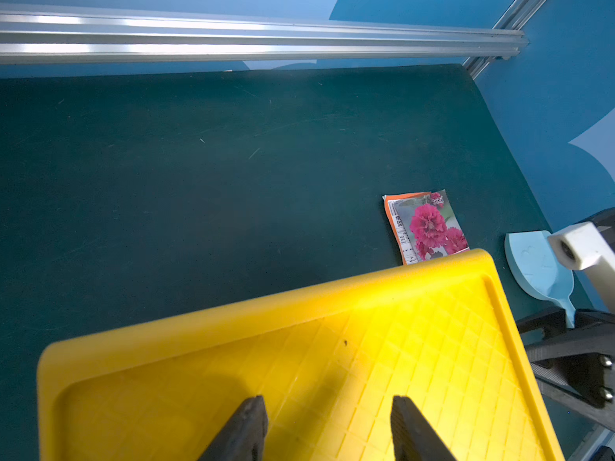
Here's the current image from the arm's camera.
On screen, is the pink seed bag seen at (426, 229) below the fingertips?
No

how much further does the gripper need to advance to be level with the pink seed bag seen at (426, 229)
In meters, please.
0.324 m

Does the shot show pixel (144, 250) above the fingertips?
Yes

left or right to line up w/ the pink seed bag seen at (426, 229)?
Right

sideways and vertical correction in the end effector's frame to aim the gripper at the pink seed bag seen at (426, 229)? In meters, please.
0.157 m right and 0.081 m down

